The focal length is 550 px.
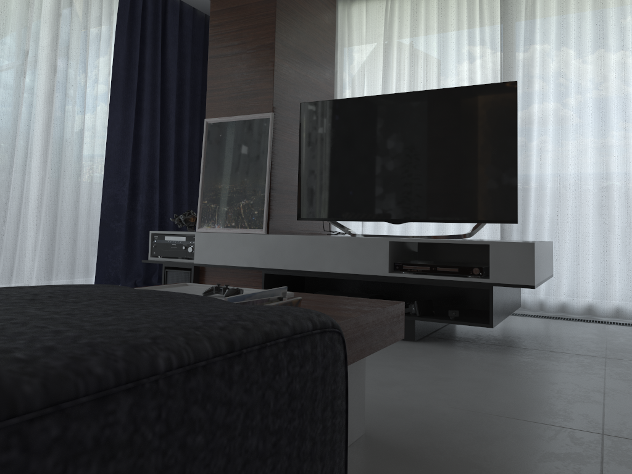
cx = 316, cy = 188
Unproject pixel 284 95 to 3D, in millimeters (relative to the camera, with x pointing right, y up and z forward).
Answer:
(-191, 560, 3283)

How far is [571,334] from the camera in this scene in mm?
2974

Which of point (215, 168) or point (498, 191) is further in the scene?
point (215, 168)

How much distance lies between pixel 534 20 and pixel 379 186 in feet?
6.40

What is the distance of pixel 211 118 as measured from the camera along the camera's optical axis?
3361mm

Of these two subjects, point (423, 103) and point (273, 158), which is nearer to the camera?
point (423, 103)

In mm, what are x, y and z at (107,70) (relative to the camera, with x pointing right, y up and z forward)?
(-1607, 910, 4193)

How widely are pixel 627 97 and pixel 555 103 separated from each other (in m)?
0.44

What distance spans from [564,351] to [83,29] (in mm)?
3740

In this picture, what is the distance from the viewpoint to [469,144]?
9.07 ft

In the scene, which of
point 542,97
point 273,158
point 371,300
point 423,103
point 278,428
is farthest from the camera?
point 542,97

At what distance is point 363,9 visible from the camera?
4642 mm

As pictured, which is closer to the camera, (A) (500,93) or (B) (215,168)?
(A) (500,93)

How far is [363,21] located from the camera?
4630mm

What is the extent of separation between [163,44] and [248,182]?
2.19 meters

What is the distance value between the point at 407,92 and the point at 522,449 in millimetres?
1964

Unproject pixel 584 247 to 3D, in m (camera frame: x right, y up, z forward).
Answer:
(1.81, -0.40, 3.67)

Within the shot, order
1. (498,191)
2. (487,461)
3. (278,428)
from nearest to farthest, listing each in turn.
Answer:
(278,428), (487,461), (498,191)

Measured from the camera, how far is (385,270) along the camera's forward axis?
2.71 m

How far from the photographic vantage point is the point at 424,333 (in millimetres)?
2807

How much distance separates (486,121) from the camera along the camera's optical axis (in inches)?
108

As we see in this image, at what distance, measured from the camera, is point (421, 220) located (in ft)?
9.33

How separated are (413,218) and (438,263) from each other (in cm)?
27
